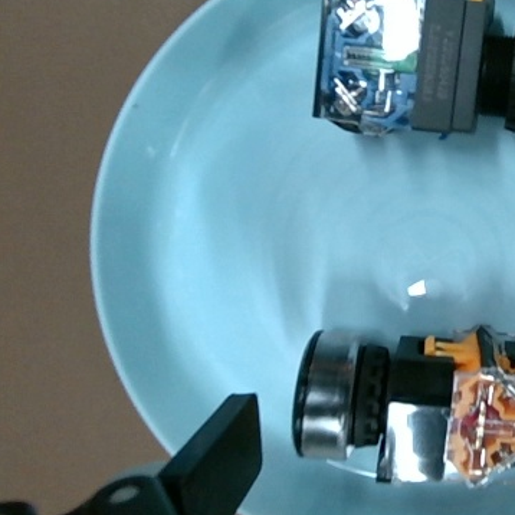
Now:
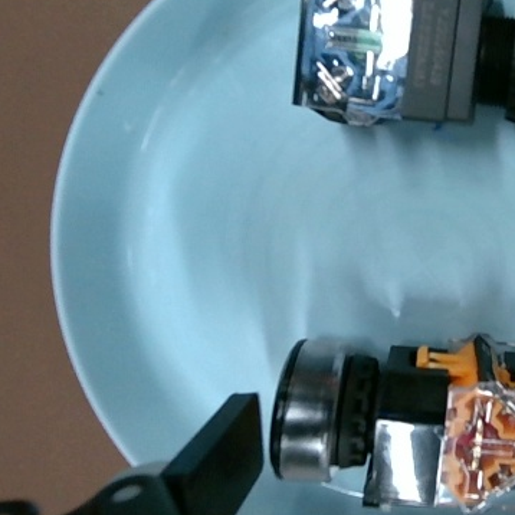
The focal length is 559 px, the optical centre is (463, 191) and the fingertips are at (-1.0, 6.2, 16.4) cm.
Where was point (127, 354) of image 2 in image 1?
[157, 343]
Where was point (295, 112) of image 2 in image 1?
[312, 122]
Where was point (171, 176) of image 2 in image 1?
[198, 181]
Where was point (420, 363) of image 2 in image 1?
[428, 351]
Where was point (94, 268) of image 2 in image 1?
[127, 265]
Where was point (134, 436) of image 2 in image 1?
[164, 419]
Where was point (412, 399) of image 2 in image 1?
[421, 383]
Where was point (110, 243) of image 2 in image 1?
[141, 243]
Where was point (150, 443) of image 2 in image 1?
[178, 425]
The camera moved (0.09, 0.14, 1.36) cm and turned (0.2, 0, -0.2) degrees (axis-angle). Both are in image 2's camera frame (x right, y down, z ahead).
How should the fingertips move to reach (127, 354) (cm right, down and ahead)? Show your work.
In image 1: (157, 343)
Lens distortion: small
Without the rotation = (157, 343) rotated by (-0.2, 0, 0.2) degrees = (156, 344)
Disparity in x = 156 − 127 = 29 px
Pixels from centre = 156 − 463 = -307 px
Depth = (focal length × move right − pixels from centre × move ahead) ÷ disparity = (559 × 0.09 − (-307) × 1.36) ÷ 29 = (50.31 − (-417.52)) ÷ 29 = 467.83 ÷ 29 = 16.1 cm
Right of the camera = (x − centre x) × depth ÷ focal length = (127 − 463) × 16.1 ÷ 559 = -9.7 cm
Down from the camera = (y − centre y) × depth ÷ focal length = (354 − 191) × 16.1 ÷ 559 = 4.7 cm
From the fingertips = (right, down, depth) − fingertips = (-9.7, 4.7, 16.1) − (-1.0, 6.2, 16.4) = (-8.7, -1.5, -0.3) cm
Between the fingers? no
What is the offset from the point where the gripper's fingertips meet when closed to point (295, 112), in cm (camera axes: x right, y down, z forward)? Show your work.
In image 1: (312, 122)
Lens distortion: small
Without the rotation = (312, 122) rotated by (-0.2, 0, 0.2) degrees = (312, 123)
Disparity in x = 312 − 295 = 17 px
Pixels from centre = 312 − 463 = -151 px
Depth = (focal length × move right − pixels from centre × move ahead) ÷ disparity = (559 × 0.09 − (-151) × 1.36) ÷ 17 = (50.31 − (-205.36)) ÷ 17 = 255.67 ÷ 17 = 15.0 cm
Right of the camera = (x − centre x) × depth ÷ focal length = (295 − 463) × 15.0 ÷ 559 = -4.5 cm
Down from the camera = (y − centre y) × depth ÷ focal length = (112 − 191) × 15.0 ÷ 559 = -2.1 cm
From the fingertips = (right, down, depth) − fingertips = (-4.5, -2.1, 15.0) − (-1.0, 6.2, 16.4) = (-3.5, -8.3, -1.4) cm
Between the fingers? no
